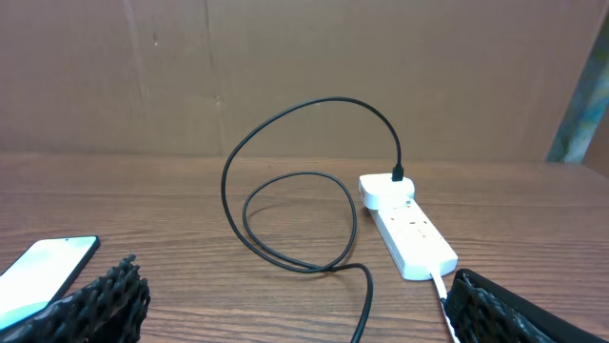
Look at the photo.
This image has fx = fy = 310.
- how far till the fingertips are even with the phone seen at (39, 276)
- 175 millimeters from the fingertips.
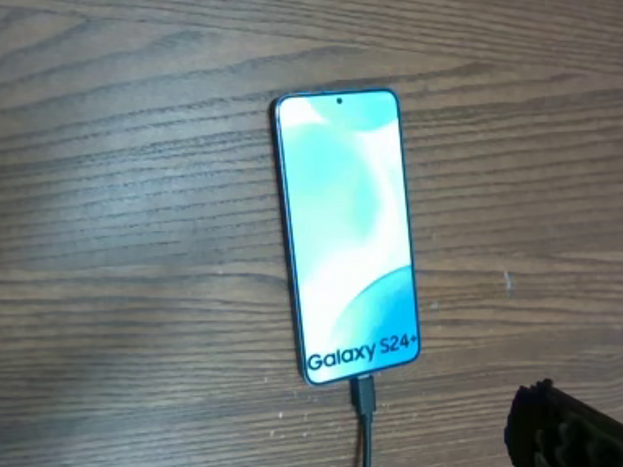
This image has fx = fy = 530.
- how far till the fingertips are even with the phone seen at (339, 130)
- 205 millimeters from the fingertips.
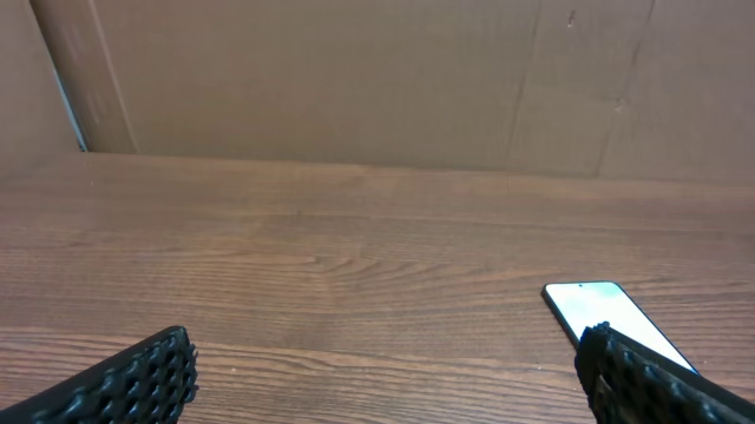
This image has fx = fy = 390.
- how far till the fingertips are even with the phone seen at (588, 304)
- 198 millimeters from the fingertips.
